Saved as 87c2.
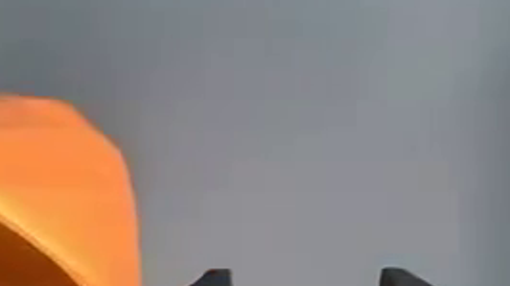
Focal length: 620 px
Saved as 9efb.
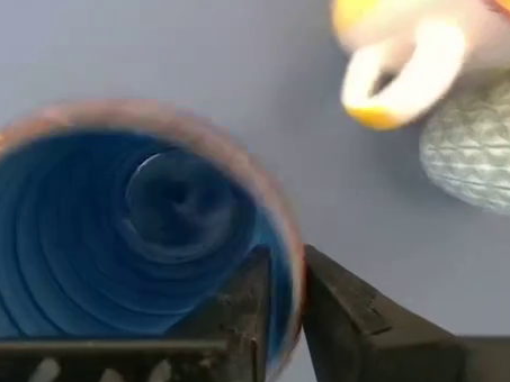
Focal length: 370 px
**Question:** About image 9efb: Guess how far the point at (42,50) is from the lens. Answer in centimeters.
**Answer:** 16.7 cm

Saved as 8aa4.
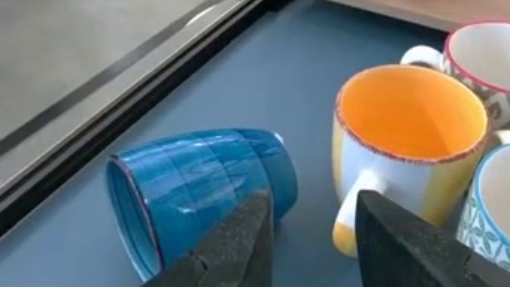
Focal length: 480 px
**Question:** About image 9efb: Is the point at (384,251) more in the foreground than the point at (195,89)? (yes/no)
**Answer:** no

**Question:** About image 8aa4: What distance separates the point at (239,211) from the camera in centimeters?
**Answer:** 9.4 cm

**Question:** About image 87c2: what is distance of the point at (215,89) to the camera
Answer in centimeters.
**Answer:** 20.3 cm

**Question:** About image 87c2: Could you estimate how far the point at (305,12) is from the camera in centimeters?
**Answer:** 19.7 cm

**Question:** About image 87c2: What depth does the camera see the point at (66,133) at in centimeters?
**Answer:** 17.4 cm

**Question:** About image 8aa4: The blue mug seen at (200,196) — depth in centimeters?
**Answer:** 26.3 cm

